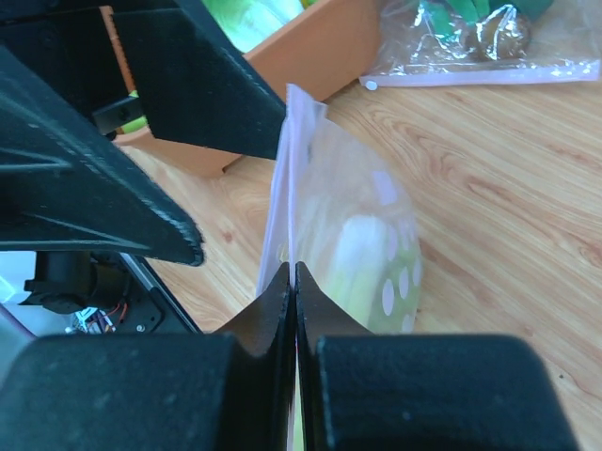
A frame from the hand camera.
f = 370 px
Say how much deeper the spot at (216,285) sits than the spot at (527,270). approximately 13.0 centimetres
